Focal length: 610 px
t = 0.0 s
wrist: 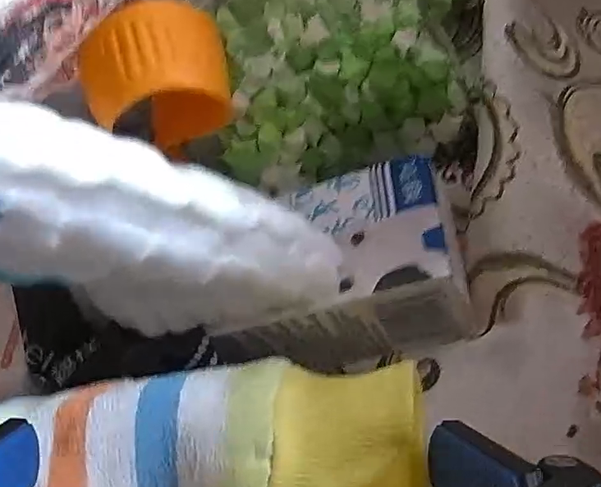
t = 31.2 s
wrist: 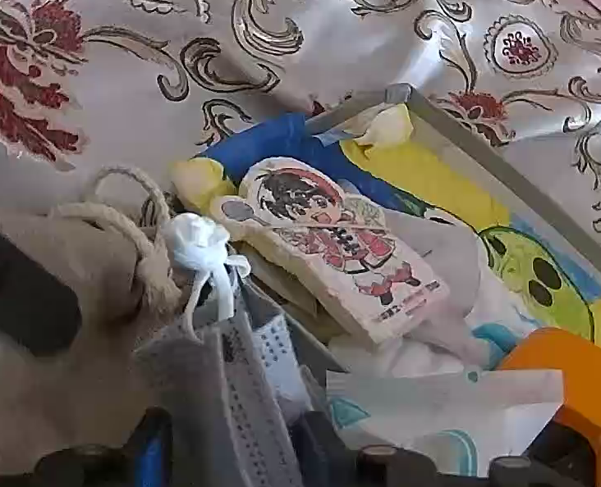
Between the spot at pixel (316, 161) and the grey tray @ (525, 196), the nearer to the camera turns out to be the spot at pixel (316, 161).
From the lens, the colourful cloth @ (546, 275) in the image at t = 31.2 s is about 38.7 cm away.
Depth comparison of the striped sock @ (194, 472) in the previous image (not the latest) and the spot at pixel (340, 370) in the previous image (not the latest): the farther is the spot at pixel (340, 370) in the previous image (not the latest).
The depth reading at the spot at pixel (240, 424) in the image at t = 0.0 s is 15.0 cm.
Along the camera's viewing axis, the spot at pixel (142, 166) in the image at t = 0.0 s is 14.3 cm out.
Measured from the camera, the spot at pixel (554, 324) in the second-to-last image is 17.6 cm away.
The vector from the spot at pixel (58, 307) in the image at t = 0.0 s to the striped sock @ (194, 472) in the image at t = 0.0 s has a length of 9.7 cm.
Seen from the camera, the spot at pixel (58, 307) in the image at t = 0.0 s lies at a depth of 21.3 cm.
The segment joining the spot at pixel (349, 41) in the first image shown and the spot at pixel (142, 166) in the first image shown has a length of 12.2 cm.
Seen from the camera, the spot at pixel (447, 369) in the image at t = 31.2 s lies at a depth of 23.7 cm.
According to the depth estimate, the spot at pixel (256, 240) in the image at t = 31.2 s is 24.0 cm from the camera.
